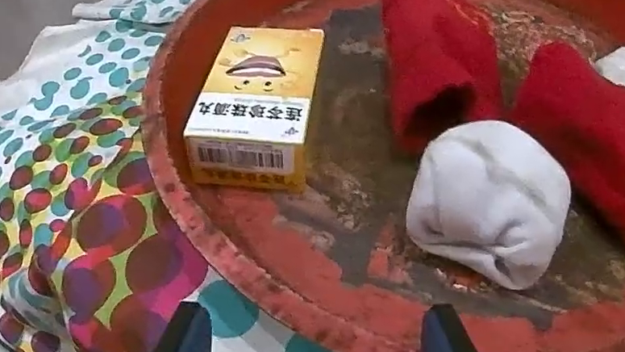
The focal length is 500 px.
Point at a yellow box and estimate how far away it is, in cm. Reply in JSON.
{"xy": [248, 123], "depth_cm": 20.1}
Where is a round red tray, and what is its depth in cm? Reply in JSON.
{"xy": [324, 257], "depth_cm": 19.3}
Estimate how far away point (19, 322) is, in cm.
32.3
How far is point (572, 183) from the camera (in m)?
0.199
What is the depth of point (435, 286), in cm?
18.3
